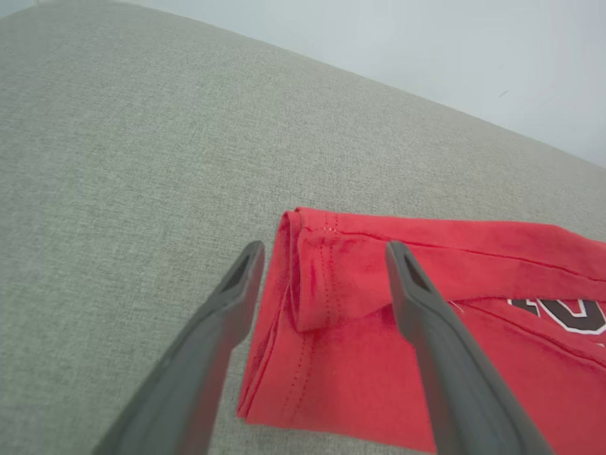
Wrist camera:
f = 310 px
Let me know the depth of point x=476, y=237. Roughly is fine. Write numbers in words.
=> Sixteen centimetres.
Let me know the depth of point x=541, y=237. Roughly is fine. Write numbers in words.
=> Seventeen centimetres.
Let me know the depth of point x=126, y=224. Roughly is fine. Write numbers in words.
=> Fifteen centimetres.
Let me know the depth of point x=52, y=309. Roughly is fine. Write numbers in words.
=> Thirteen centimetres.
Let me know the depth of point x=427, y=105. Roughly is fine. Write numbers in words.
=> Thirty-three centimetres.
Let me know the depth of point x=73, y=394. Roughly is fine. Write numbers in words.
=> Eleven centimetres.
